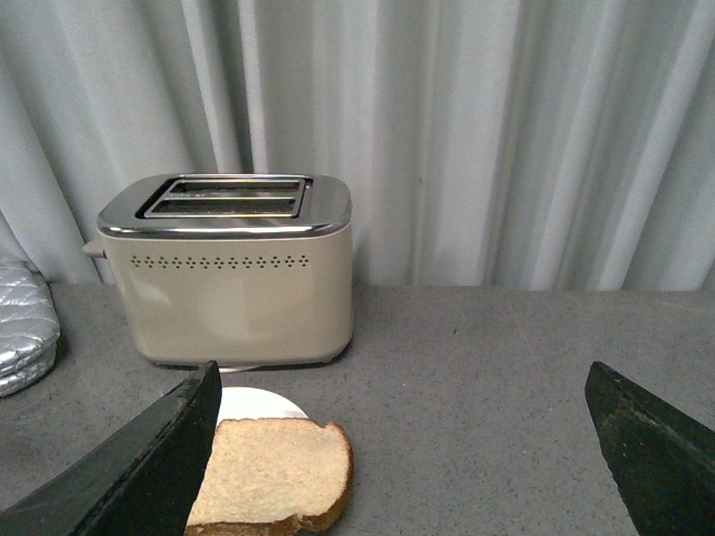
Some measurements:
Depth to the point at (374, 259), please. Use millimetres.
About 666 mm from the camera.
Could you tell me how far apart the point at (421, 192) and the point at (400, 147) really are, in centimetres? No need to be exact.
Looks like 8 cm.
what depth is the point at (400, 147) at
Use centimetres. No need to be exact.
Approximately 60 cm.
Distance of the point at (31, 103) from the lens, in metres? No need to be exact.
Roughly 0.56 m.
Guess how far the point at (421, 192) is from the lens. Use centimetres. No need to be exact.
Roughly 66 cm.
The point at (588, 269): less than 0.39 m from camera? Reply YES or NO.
NO
